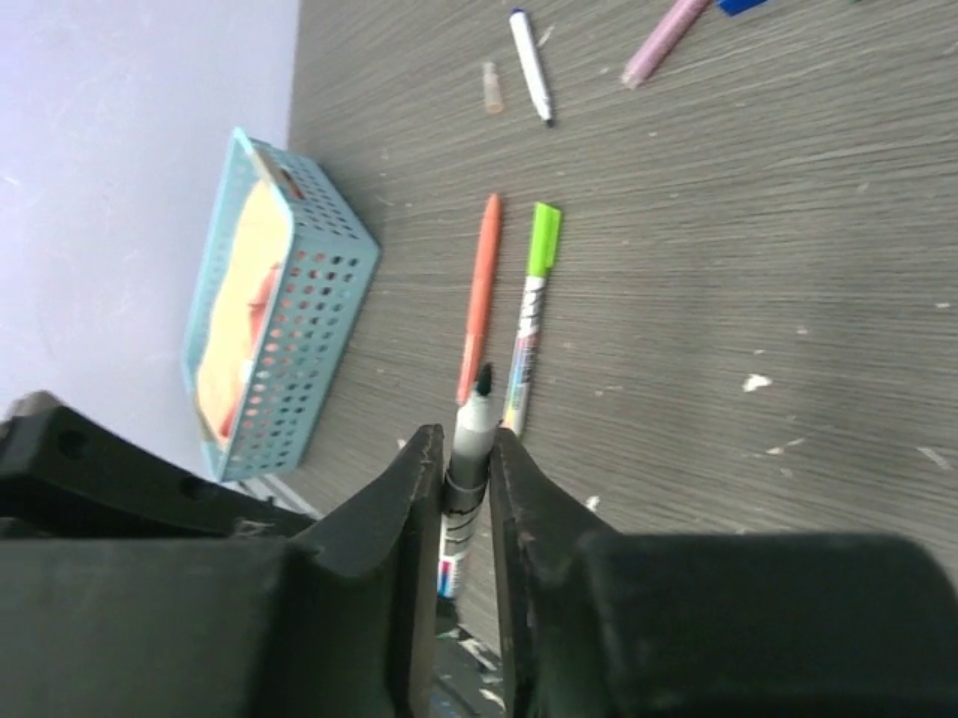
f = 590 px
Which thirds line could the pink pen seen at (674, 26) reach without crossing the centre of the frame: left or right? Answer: right
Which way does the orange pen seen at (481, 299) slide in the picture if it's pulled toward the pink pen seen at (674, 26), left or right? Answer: right
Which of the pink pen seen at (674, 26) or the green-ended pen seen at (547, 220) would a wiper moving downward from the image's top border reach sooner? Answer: the pink pen
